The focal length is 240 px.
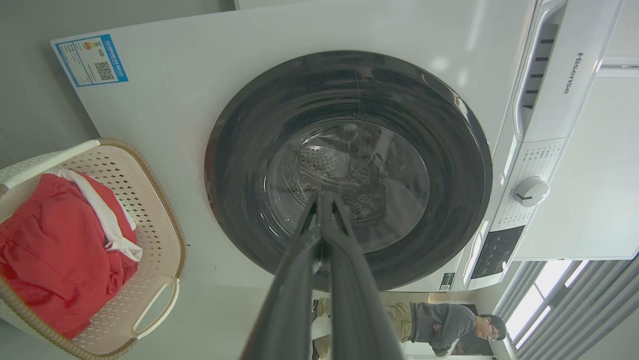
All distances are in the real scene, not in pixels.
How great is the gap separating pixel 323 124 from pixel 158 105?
25.4 centimetres

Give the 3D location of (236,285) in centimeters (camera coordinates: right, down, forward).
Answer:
(-21.8, 24.7, 63.9)

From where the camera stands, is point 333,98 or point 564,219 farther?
point 564,219

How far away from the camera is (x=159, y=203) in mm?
423

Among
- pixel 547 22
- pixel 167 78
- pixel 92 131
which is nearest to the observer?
pixel 547 22

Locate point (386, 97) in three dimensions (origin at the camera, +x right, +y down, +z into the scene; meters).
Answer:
(0.086, -0.121, 0.316)

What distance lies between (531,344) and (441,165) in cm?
274.2

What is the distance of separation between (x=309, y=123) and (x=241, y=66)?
0.118m

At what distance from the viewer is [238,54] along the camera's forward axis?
317 millimetres

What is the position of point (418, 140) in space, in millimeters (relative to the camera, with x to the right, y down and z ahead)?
(142, -72, 351)

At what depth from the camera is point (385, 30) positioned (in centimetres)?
28.6

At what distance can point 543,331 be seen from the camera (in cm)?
191.7

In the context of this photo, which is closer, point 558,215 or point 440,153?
point 440,153

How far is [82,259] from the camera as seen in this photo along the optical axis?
33.3 centimetres

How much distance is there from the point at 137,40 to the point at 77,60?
0.371 feet

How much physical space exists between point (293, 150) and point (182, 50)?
0.204 metres

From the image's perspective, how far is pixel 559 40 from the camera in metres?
0.266

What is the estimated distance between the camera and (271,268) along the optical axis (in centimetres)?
52.3

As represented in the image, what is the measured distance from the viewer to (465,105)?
29.8 centimetres

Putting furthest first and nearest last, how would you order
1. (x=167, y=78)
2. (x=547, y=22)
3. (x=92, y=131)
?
(x=92, y=131)
(x=167, y=78)
(x=547, y=22)

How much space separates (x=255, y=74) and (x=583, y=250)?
2.251ft

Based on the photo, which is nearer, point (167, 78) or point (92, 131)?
point (167, 78)

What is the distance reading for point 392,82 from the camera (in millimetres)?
299
